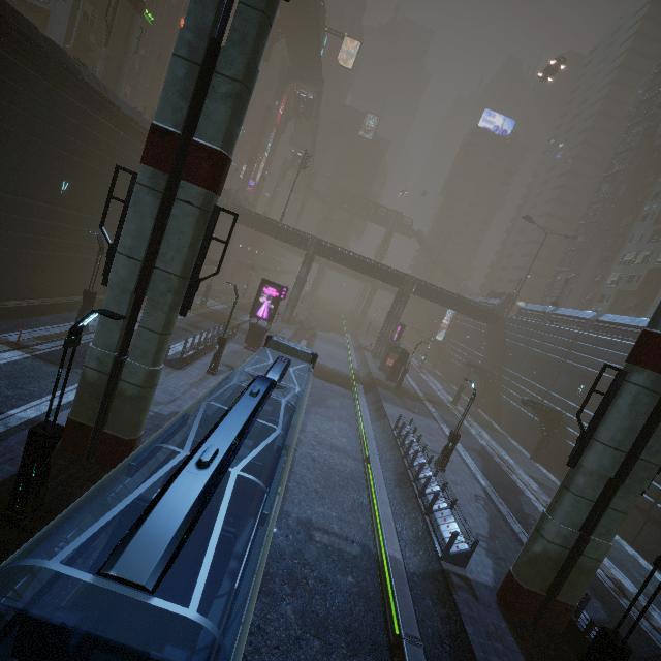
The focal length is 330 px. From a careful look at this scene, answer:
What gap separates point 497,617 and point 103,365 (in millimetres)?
14859

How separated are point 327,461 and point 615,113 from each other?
90.2 m

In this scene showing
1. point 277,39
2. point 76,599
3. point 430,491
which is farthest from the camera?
point 277,39

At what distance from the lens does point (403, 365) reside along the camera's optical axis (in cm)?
3509

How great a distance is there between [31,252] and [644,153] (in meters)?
72.8

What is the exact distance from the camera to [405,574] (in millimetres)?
11500

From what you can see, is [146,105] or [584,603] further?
[146,105]

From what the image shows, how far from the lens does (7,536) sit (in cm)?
758

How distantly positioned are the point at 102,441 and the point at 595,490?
1544 cm

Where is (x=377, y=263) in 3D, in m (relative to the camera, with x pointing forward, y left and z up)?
(45.09, -6.41, 9.09)

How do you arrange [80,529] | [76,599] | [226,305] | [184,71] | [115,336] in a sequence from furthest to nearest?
[226,305]
[115,336]
[184,71]
[80,529]
[76,599]

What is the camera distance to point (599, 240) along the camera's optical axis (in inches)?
2063

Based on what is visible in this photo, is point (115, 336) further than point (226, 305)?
No

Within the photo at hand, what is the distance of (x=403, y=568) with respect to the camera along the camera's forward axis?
11.7 metres

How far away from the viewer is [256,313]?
89.5 ft

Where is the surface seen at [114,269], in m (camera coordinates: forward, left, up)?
(9.49, 6.21, 1.76)

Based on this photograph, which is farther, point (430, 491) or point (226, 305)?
point (226, 305)

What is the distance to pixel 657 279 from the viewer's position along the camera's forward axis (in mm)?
42188

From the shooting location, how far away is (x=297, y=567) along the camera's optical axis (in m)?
11.0

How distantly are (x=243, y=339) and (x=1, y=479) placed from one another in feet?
70.8

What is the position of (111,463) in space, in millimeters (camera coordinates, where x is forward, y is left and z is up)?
(10398, 6905, -4176)

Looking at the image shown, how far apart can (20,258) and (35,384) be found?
34.1 feet

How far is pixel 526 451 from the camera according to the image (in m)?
30.5
